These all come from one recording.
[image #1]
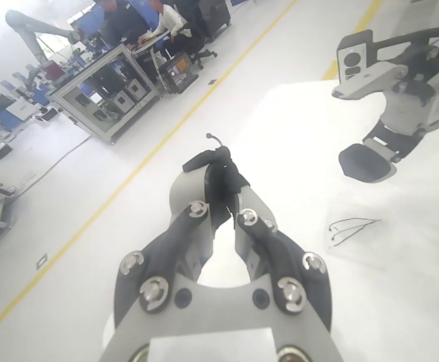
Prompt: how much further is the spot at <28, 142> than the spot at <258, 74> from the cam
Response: 2.45 metres

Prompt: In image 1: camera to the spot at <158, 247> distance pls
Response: 0.08 metres

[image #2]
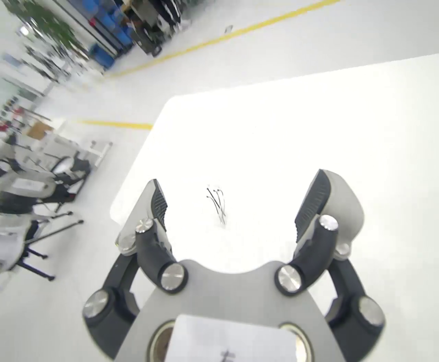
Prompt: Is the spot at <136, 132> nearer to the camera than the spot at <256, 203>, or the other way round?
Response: the spot at <256, 203>

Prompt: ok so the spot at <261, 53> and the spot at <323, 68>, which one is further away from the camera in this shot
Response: the spot at <261, 53>

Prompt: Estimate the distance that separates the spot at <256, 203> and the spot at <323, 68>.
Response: 1.41 metres

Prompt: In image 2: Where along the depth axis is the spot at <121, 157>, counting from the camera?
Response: 2.15 metres

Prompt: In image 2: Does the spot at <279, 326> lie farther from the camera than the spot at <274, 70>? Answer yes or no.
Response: no

